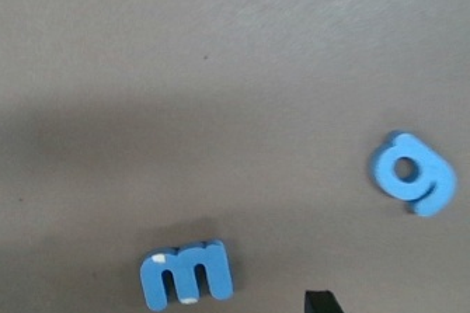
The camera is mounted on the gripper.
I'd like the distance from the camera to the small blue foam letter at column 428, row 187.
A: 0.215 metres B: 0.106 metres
A
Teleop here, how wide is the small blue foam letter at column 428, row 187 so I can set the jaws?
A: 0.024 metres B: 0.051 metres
A
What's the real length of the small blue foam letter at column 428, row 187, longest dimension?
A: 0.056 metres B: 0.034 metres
B
